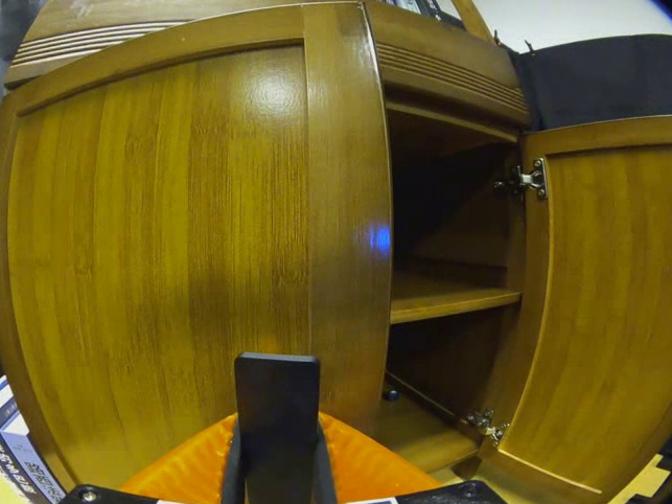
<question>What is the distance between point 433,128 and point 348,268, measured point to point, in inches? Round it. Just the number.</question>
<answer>11</answer>
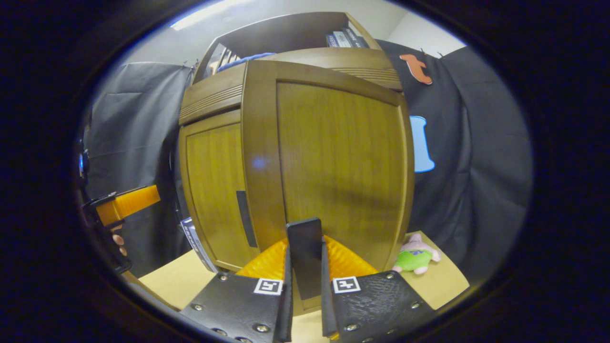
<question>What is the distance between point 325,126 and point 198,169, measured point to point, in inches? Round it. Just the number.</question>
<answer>13</answer>
